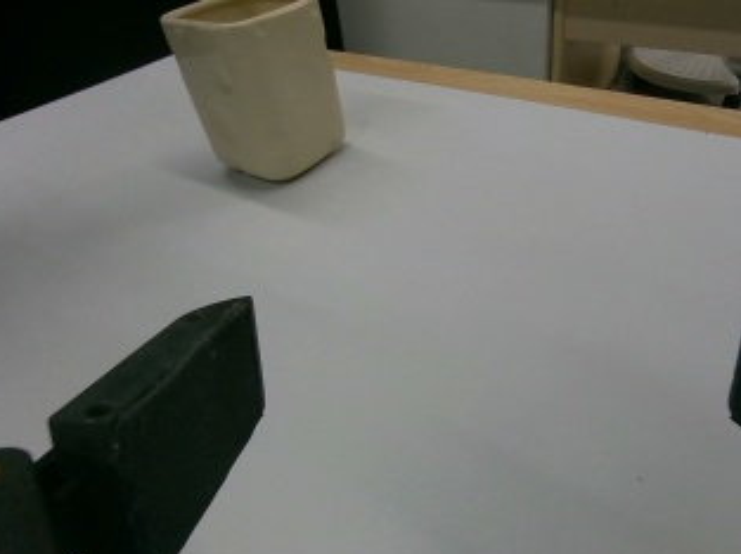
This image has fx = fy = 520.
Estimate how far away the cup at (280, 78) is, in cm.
34.8
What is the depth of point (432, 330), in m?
0.249
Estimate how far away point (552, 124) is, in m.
0.401
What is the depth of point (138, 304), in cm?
28.0
